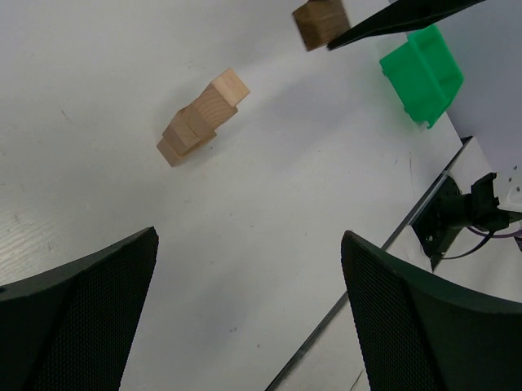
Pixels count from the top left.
In terms of actual size, which is smaller: the block @ <227, 83> or the green bin @ <425, 75>? -> the block
Against the green bin @ <425, 75>, is the block @ <227, 83> nearer to or farther from the camera? Reply closer or farther. -> closer
To place the green bin @ <425, 75> at the block @ <227, 83>, which direction across the image would it travel, left or right? -> left
